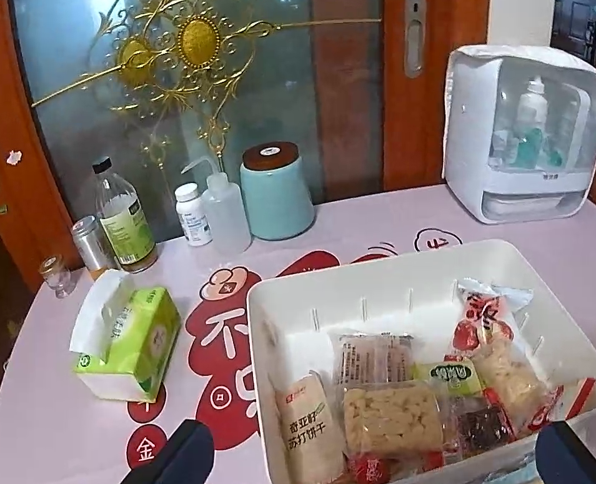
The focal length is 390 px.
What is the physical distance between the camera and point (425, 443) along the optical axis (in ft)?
0.87

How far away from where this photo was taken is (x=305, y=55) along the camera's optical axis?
1.950ft

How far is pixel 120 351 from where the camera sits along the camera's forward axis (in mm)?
387

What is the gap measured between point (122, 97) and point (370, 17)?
42.3cm

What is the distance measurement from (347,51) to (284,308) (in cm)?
44.5

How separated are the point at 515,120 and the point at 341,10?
0.33 meters

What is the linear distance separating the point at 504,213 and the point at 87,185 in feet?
2.40

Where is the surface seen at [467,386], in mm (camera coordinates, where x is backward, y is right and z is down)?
(-324, 161, 137)

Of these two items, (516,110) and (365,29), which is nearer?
(516,110)

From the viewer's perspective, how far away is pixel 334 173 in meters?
0.73

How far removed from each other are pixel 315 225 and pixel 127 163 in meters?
0.36

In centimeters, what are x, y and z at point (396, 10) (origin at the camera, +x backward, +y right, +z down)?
(-54.7, 13.9, -39.6)

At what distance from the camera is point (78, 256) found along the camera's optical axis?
661 millimetres

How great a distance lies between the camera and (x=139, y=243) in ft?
1.95

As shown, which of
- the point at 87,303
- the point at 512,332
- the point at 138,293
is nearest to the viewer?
the point at 512,332

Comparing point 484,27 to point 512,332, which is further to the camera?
point 484,27

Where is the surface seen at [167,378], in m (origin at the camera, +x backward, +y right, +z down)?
(-0.430, -0.164, 0.157)

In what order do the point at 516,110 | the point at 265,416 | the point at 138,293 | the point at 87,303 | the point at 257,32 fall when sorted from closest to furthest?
the point at 265,416, the point at 87,303, the point at 138,293, the point at 516,110, the point at 257,32

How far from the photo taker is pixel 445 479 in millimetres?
234

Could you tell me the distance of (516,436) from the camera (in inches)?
10.88

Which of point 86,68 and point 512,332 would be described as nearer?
point 512,332

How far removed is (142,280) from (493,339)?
52.6cm

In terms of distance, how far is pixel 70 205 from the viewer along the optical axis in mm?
629
